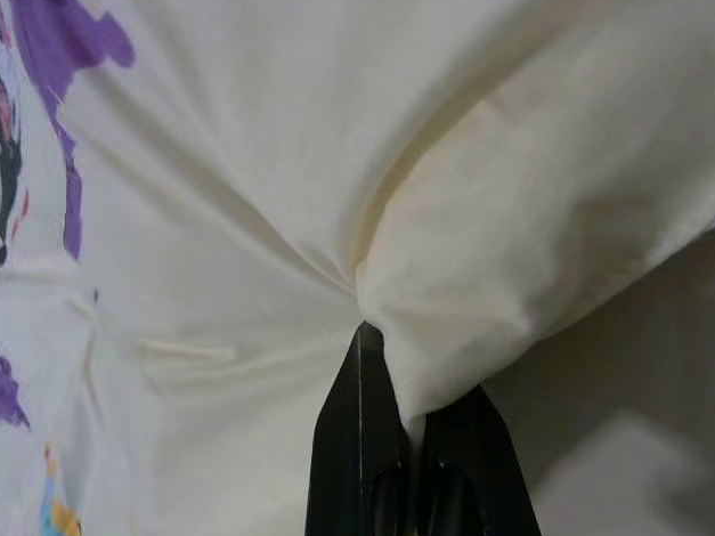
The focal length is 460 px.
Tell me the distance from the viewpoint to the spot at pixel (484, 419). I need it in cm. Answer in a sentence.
The spot at pixel (484, 419) is at a depth of 6.9 centimetres.
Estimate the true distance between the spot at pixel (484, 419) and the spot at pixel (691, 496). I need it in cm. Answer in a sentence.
A string stretched from the spot at pixel (484, 419) to the spot at pixel (691, 496) would measure 5.4 centimetres.
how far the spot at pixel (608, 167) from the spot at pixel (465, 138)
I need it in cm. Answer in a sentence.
Measured in 3D, the distance from the spot at pixel (608, 167) to the spot at pixel (465, 138) is 2.0 centimetres.
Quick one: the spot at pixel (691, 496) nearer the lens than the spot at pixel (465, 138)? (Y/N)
N
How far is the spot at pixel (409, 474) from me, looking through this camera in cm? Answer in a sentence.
The spot at pixel (409, 474) has a depth from the camera of 7.1 centimetres.
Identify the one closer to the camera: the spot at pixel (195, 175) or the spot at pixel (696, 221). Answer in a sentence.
Of the spot at pixel (195, 175) and the spot at pixel (696, 221), the lower depth value goes to the spot at pixel (696, 221).
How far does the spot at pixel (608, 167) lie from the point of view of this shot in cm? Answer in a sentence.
In this image, the depth of the spot at pixel (608, 167) is roughly 6.2 centimetres.
